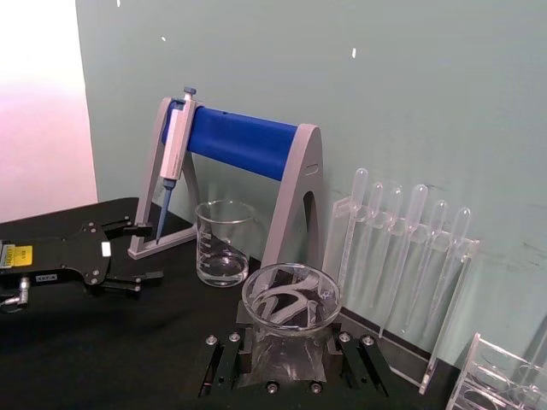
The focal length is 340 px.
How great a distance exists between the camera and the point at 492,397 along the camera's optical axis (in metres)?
0.371

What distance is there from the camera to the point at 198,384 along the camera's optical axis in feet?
0.393

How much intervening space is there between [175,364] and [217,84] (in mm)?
447

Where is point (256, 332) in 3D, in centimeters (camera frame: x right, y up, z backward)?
(-0.6, -5.4, -14.1)

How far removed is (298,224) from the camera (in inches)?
21.33

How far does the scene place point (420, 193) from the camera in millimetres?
345

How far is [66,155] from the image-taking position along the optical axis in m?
0.952

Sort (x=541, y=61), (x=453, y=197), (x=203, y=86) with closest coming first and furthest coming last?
1. (x=541, y=61)
2. (x=453, y=197)
3. (x=203, y=86)

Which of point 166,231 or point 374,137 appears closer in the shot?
point 374,137

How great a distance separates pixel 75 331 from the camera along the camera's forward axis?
41.5 centimetres

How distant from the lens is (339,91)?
0.444m

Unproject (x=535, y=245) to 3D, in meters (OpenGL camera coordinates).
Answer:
(0.270, -0.041, -0.341)

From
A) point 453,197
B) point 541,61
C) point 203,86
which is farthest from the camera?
point 203,86

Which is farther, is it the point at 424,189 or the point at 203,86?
the point at 203,86

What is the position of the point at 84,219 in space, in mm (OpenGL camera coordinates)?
(-389, -29, -696)

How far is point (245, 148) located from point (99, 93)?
65.1 centimetres

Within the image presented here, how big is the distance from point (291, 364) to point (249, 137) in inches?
13.28

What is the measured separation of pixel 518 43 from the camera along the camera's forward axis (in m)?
0.314

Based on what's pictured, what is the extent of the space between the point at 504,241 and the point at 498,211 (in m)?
0.033

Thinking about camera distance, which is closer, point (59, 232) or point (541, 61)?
point (541, 61)

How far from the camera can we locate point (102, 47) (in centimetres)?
82.0

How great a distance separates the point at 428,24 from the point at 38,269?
1.552 feet

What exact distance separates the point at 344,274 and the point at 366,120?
0.664 feet
